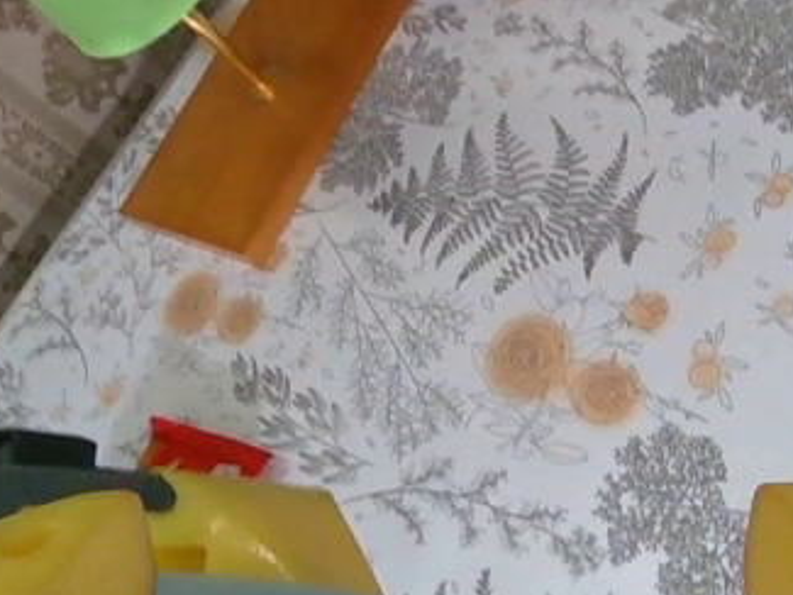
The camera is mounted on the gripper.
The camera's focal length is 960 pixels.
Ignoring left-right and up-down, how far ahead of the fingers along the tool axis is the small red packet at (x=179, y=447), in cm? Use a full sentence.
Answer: Moving straight along its axis, the tool tip reaches the level of the small red packet at (x=179, y=447) after 30.7 cm.
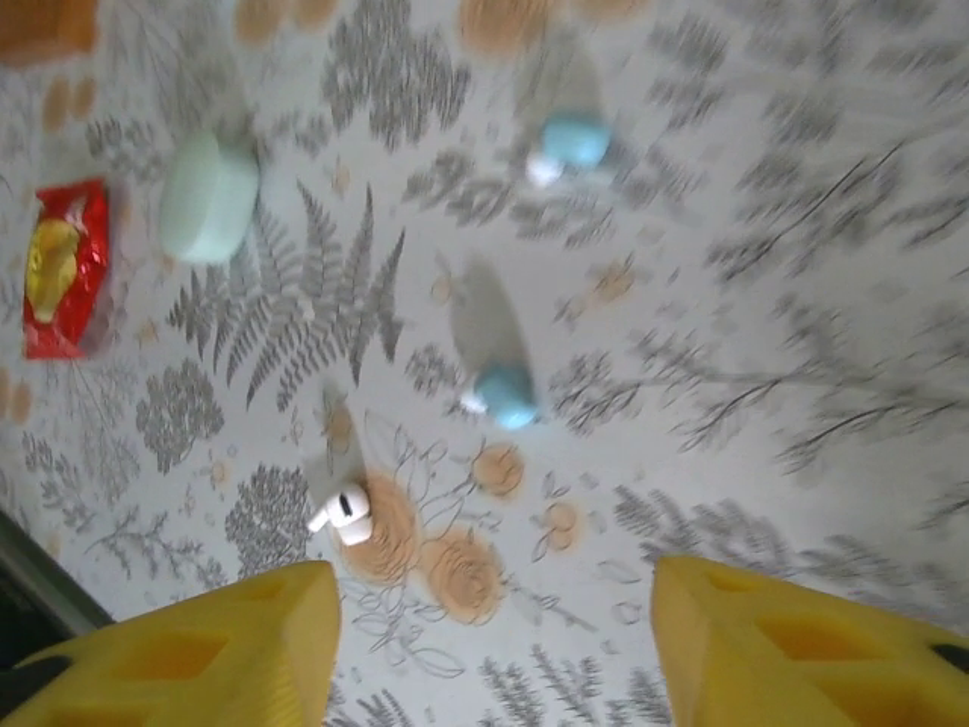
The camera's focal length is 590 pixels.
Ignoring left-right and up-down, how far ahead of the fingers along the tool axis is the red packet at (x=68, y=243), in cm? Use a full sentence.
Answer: Moving straight along its axis, the tool tip reaches the level of the red packet at (x=68, y=243) after 26.4 cm.
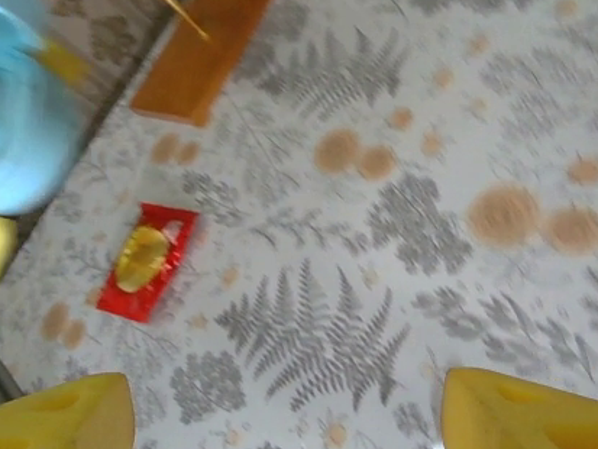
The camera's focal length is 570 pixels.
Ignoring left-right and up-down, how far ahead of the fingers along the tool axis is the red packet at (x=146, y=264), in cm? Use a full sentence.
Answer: Moving straight along its axis, the tool tip reaches the level of the red packet at (x=146, y=264) after 34.6 cm.
